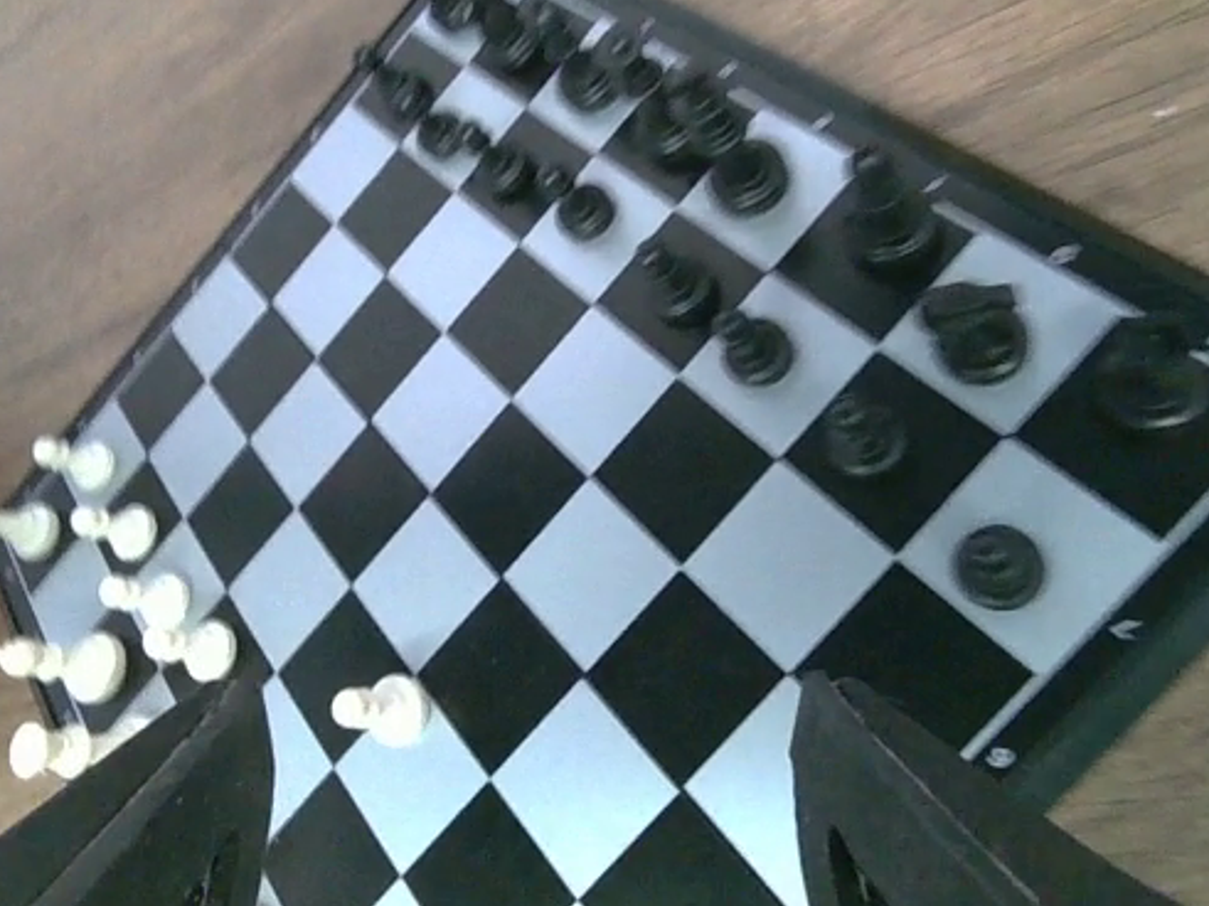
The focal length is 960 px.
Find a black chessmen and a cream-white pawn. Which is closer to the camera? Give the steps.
Black chessmen: pixel (998, 565), depth ~ 16.9 cm
Cream-white pawn: pixel (30, 528), depth ~ 31.4 cm
Comparison: 16.9 < 31.4
Closer: black chessmen
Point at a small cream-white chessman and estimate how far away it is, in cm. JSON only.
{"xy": [84, 461], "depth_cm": 31.0}
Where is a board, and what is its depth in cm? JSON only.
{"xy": [424, 444], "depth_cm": 25.5}
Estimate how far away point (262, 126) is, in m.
0.363
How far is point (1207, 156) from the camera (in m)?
0.199
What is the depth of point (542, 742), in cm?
21.2
